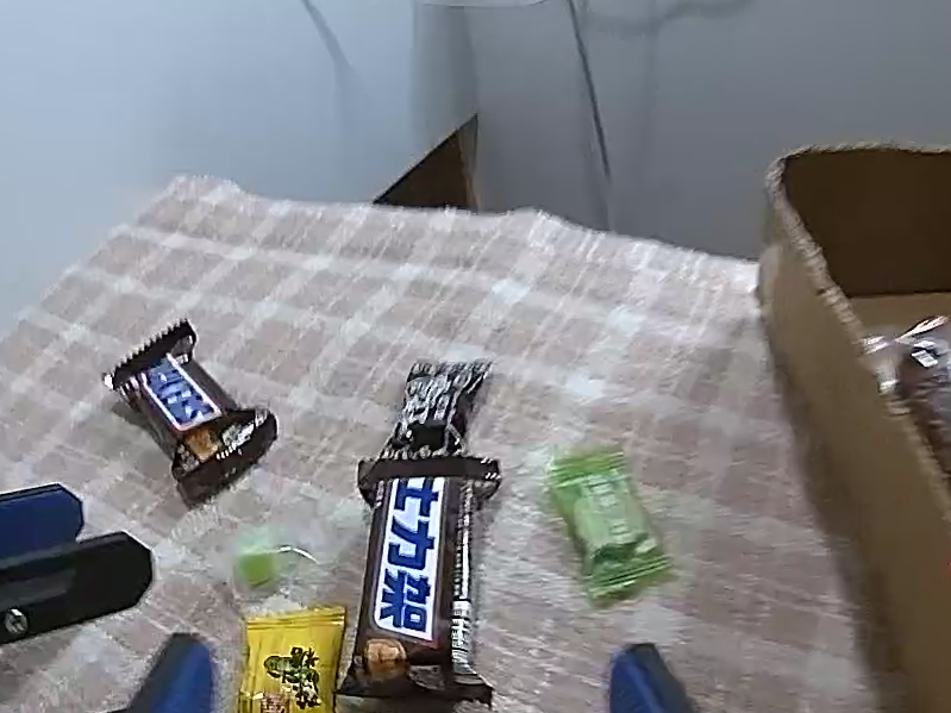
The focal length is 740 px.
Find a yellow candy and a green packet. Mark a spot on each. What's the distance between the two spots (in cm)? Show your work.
Yellow candy: at (289, 688), depth ≈ 17.8 cm
Green packet: at (606, 524), depth ≈ 19.6 cm
Offset in the image plane ≈ 9.3 cm
Depth offset = 19.6 - 17.8 = 1.8 cm
Straight-line distance = sqrt(offset in the image plane^2 + depth offset^2) = sqrt(9.3^2 + 1.8^2) = 9.5 cm
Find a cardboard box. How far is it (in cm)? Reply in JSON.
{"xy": [863, 376], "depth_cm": 14.4}
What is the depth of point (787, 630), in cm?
16.8
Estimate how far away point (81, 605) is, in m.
0.149
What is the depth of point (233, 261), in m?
0.342
